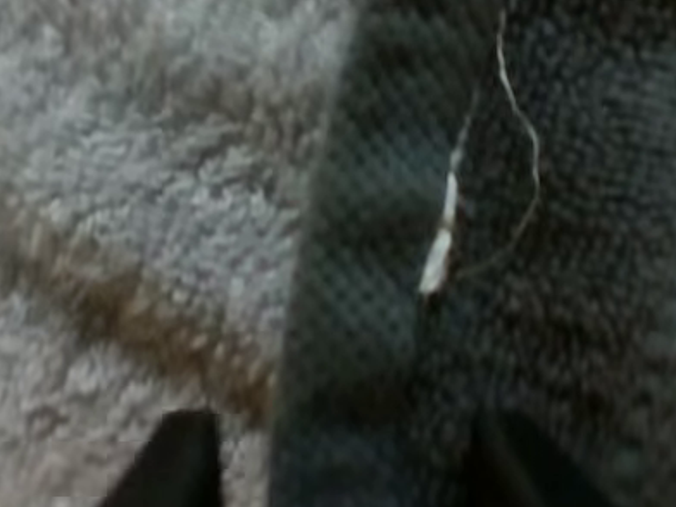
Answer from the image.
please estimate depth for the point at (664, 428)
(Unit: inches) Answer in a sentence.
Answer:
The distance between the lens and the point at (664, 428) is 5.1 inches.
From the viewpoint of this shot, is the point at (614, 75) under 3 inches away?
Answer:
no
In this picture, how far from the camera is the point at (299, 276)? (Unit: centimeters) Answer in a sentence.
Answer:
Along the camera's viewing axis, the point at (299, 276) is 12.9 centimeters out.
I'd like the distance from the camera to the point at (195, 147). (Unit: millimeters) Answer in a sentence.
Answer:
From where the picture was taken, the point at (195, 147) is about 140 millimeters away.
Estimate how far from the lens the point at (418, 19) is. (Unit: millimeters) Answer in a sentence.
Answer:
From the lens, the point at (418, 19) is about 125 millimeters away.
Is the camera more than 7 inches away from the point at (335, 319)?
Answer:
no
